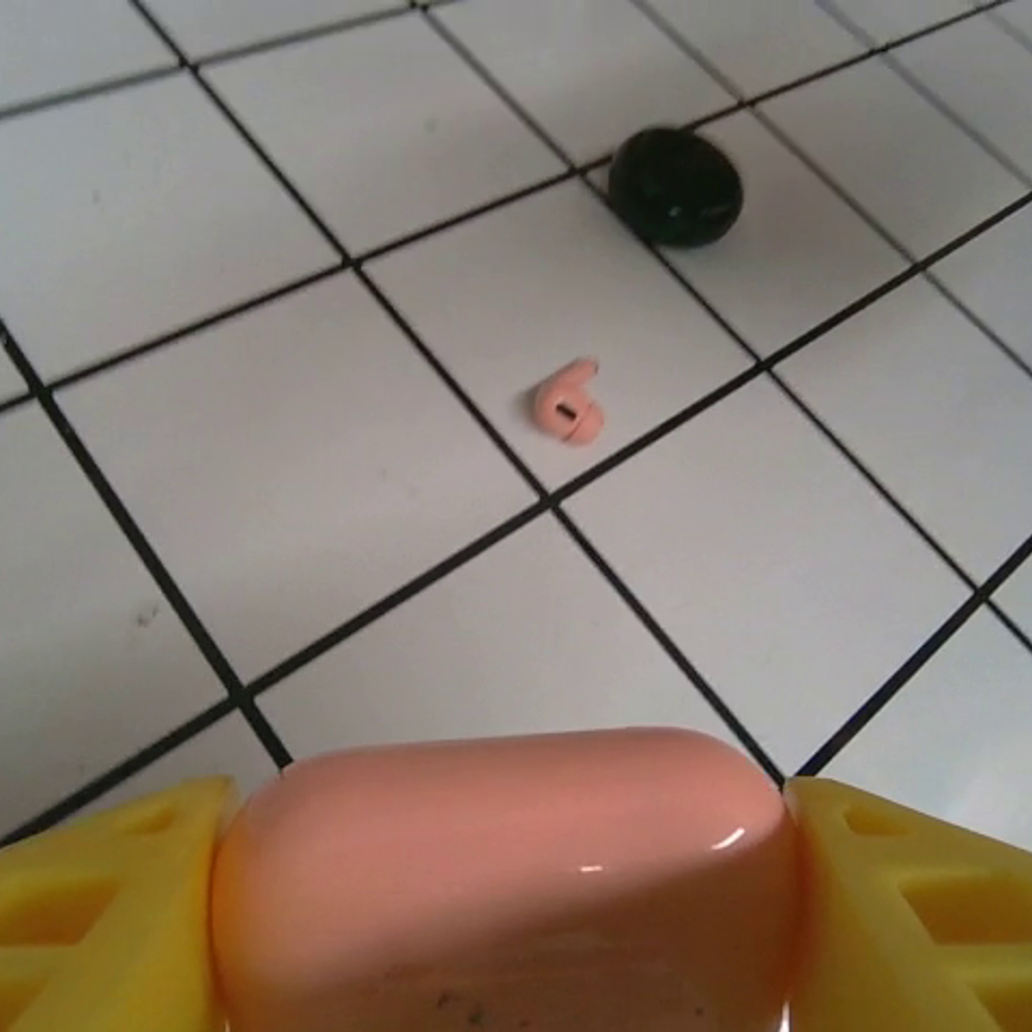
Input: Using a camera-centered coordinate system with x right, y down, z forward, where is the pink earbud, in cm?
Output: [2.4, -3.5, 24.6]
